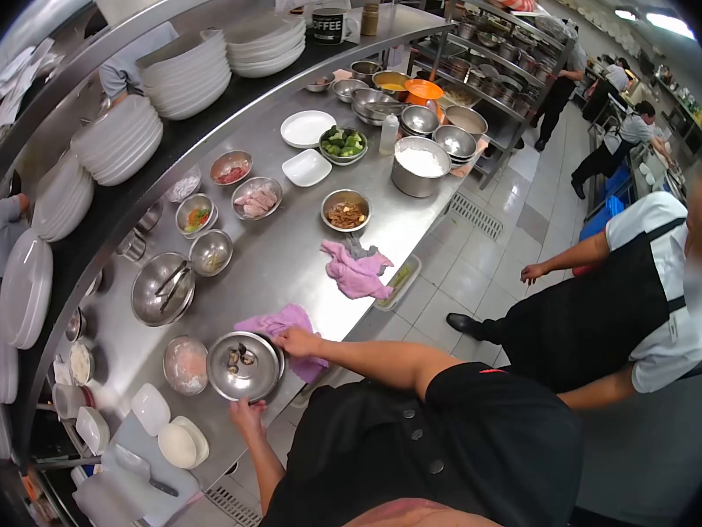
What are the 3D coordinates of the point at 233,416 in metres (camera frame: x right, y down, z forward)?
(-0.277, 0.359, 0.514)

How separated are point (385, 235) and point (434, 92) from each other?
0.752 metres

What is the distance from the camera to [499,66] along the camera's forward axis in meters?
1.454

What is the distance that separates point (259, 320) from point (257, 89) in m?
0.591

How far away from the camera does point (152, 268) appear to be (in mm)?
696

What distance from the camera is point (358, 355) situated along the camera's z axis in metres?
0.503

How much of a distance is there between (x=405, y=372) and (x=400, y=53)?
406.1cm

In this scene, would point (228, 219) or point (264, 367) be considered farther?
point (228, 219)

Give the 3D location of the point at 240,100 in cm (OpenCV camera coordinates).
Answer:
(-20.9, -30.9, 41.1)

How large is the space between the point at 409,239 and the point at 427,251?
41.72 inches

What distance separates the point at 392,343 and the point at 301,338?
22.8cm

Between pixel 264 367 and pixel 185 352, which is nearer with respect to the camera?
pixel 264 367

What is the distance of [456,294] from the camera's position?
1.760m

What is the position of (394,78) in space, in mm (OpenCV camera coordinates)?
(214, -904, 1082)

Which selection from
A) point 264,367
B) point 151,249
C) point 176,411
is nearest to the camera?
point 264,367

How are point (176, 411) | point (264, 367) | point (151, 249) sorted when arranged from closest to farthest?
point (264, 367) < point (176, 411) < point (151, 249)

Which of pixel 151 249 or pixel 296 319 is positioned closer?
pixel 296 319

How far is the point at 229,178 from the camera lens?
35.49 inches

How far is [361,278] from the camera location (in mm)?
756

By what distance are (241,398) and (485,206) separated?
2248 mm

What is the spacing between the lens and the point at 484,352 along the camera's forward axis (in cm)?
156.6

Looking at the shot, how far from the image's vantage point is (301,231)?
0.868 metres

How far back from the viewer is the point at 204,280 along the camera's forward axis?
76.2 centimetres
